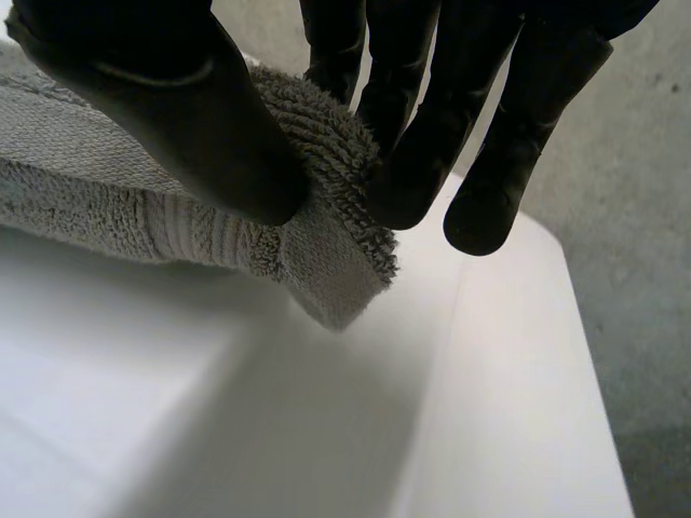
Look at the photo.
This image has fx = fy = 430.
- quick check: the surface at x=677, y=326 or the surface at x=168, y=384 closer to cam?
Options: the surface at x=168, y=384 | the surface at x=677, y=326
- the surface at x=168, y=384
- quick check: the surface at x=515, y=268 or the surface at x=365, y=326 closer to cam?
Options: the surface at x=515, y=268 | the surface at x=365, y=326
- the surface at x=365, y=326
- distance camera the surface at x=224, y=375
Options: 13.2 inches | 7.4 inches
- 7.4 inches
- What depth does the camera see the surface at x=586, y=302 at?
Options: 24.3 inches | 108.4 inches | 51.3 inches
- 24.3 inches
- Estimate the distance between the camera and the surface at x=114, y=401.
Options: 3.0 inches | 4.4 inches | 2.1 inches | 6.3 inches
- 6.3 inches
